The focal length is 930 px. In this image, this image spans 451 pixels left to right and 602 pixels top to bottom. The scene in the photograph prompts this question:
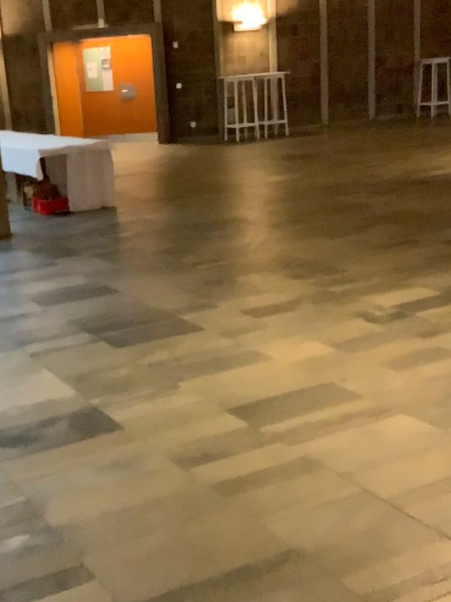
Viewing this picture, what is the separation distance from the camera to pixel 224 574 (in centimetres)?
286

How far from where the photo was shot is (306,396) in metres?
4.31

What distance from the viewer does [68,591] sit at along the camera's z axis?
280 cm

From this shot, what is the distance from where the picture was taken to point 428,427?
3895mm

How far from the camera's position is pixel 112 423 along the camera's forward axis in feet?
13.5

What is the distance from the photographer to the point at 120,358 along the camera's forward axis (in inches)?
196

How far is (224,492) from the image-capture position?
134 inches

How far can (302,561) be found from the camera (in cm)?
291

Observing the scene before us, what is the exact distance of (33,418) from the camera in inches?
165
